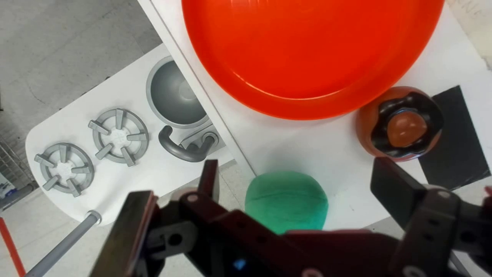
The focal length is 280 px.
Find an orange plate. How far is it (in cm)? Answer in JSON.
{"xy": [305, 57], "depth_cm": 22.6}
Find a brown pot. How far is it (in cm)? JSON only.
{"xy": [400, 120], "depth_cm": 21.2}
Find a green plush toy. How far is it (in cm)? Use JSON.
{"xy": [286, 203], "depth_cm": 19.7}
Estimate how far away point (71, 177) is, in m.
0.692
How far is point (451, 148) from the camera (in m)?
0.239
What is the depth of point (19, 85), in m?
1.131
